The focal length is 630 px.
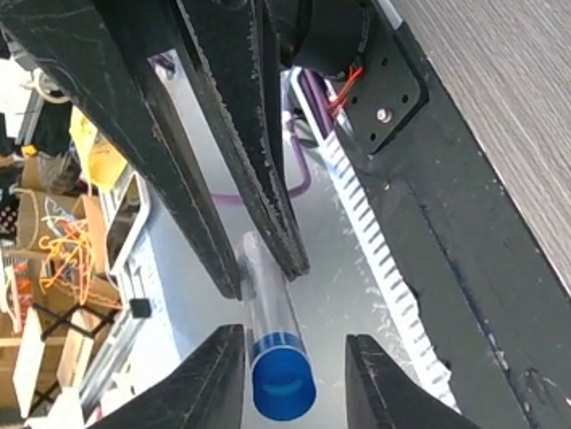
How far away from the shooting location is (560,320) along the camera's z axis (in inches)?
14.05

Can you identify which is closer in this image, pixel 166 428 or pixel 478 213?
pixel 166 428

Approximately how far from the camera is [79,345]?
2869 millimetres

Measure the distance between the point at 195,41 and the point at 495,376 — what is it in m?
0.32

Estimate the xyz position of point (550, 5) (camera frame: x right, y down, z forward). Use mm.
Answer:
(159, -125, 383)

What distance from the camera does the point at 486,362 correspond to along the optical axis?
0.39m

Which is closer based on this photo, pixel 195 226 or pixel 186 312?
pixel 195 226

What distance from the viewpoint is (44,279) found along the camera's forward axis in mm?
3168

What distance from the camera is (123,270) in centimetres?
89.2

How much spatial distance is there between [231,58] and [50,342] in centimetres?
298.8

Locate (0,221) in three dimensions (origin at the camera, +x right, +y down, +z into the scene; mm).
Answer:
(-1652, 46, 3711)

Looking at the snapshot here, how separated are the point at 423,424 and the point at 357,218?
16.76 inches

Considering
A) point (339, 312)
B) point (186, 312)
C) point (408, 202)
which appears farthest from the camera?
point (186, 312)

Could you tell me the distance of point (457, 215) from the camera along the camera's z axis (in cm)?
42.7

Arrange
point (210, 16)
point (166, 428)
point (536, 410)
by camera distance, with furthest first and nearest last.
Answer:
1. point (536, 410)
2. point (210, 16)
3. point (166, 428)

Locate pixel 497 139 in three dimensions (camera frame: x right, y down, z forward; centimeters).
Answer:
(13.6, -4.8, 40.6)

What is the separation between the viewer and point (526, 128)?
38.8 cm

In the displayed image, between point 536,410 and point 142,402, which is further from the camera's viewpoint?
point 536,410

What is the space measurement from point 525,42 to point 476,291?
159 millimetres

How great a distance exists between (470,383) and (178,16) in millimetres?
337

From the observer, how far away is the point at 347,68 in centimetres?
51.0

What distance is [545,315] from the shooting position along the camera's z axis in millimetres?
365

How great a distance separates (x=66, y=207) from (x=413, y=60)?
3019 millimetres
